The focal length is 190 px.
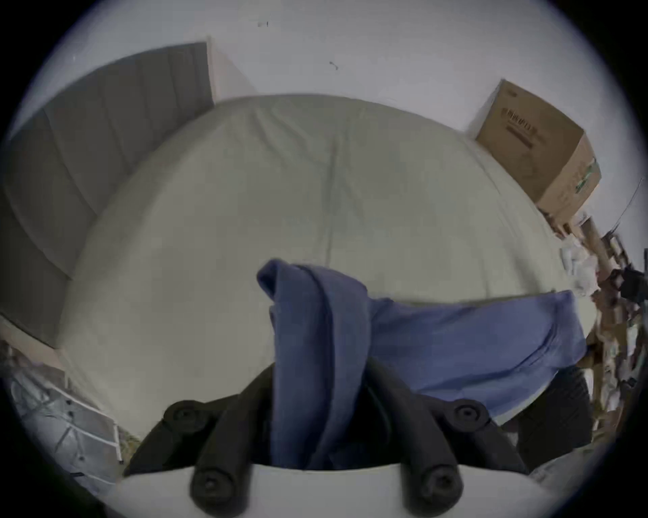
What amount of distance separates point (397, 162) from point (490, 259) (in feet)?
0.94

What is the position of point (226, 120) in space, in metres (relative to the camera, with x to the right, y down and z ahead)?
(-0.357, -0.509, 0.518)

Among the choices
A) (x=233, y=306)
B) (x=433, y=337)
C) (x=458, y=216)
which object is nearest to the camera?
(x=433, y=337)

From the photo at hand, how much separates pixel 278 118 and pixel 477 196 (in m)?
0.63

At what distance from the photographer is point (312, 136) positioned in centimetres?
42.4

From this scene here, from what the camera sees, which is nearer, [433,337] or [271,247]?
[433,337]

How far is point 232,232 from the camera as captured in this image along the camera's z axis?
0.794 feet

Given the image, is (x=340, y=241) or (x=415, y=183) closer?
(x=340, y=241)

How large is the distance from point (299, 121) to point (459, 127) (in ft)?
3.21

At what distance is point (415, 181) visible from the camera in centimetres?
34.8

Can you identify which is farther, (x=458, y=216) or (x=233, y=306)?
(x=458, y=216)

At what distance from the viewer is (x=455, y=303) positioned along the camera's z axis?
0.689 feet

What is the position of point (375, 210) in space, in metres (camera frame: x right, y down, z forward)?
(0.078, -0.076, 0.284)

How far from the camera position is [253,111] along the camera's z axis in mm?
563

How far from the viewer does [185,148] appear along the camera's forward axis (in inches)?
15.55

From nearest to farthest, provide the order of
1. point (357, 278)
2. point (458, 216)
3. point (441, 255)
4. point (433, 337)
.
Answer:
1. point (433, 337)
2. point (357, 278)
3. point (441, 255)
4. point (458, 216)

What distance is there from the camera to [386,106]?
0.74 m

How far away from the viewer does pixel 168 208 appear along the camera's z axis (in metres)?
0.26

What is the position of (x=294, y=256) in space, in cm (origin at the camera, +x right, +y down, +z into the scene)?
(-3.5, -0.4, 22.9)

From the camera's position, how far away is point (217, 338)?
0.17 metres

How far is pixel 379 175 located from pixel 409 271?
213 mm

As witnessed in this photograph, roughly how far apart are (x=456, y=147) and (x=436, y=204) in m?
0.53

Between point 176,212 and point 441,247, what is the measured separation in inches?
17.12
